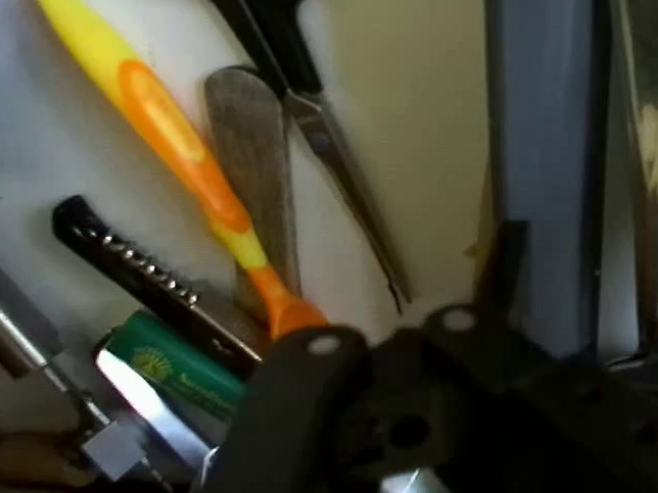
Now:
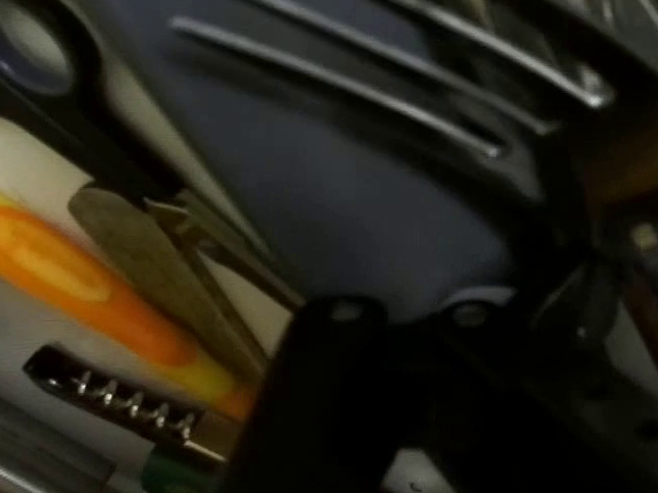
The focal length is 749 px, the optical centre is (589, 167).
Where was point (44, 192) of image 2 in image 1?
[181, 63]
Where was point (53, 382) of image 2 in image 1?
[75, 229]
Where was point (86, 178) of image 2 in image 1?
[243, 61]
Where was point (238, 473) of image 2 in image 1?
on the gripper
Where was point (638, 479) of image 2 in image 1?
on the gripper
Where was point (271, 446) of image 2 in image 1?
on the gripper
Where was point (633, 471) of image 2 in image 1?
on the gripper
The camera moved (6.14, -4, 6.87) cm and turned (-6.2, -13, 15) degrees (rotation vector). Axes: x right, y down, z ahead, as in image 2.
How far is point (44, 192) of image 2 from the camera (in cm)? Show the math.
Match in image 1: (181, 63)
Lens distortion: small
Corrected for the turn = (181, 63) rotated by (6.2, 13, -15) degrees = (353, 73)
Shift in x = 353 - 44 = 309 px
Pixels from centre = 353 - 589 = -236 px
Depth = (focal length * move right - pixels from centre * move ahead) / shift = (749 * 6.14 - (-236) * 6.87) / 309 = (4598.86 - (-1621.32)) / 309 = 6220.18 / 309 = 20.1 cm
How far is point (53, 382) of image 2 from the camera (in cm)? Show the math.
Match in image 1: (75, 229)
Lens distortion: small
Corrected for the turn = (75, 229) rotated by (6.2, 13, -15) degrees = (315, 241)
Shift in x = 315 - 53 = 262 px
Pixels from centre = 315 - 589 = -274 px
Depth = (focal length * move right - pixels from centre * move ahead) / shift = (749 * 6.14 - (-274) * 6.87) / 262 = (4598.86 - (-1882.38)) / 262 = 6481.24 / 262 = 24.7 cm
